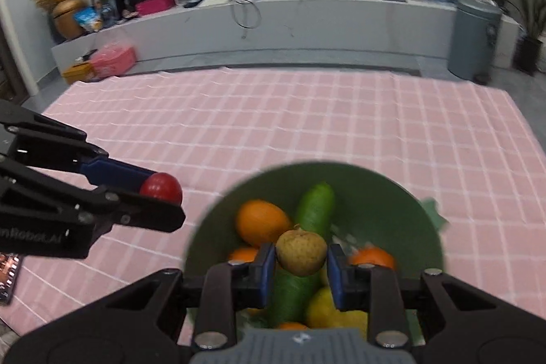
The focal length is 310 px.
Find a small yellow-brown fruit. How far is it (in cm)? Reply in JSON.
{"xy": [301, 253], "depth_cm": 13.4}
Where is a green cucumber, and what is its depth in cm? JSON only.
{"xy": [315, 207], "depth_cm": 26.2}
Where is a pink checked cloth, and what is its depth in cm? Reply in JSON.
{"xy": [327, 119], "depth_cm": 45.6}
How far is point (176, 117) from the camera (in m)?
0.498
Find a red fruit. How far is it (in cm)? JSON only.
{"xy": [161, 187], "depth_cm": 16.1}
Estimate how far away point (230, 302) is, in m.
0.076
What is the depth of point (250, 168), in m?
0.391
